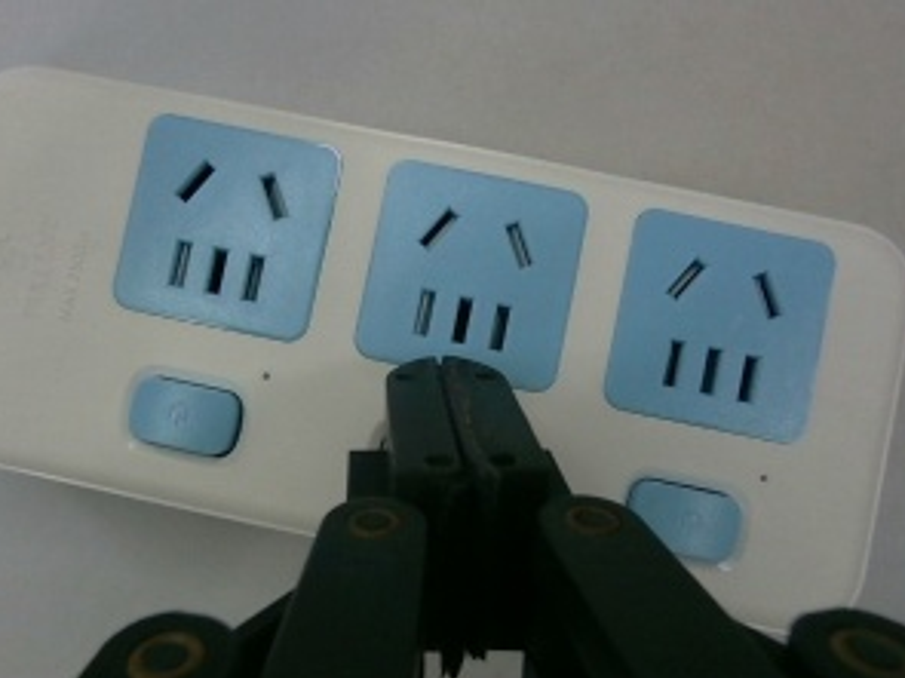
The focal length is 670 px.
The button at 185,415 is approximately one centimetre in width.
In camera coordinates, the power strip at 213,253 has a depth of twelve centimetres.
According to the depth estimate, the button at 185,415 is eleven centimetres from the camera.
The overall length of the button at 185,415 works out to two centimetres.
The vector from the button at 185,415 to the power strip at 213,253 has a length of three centimetres.
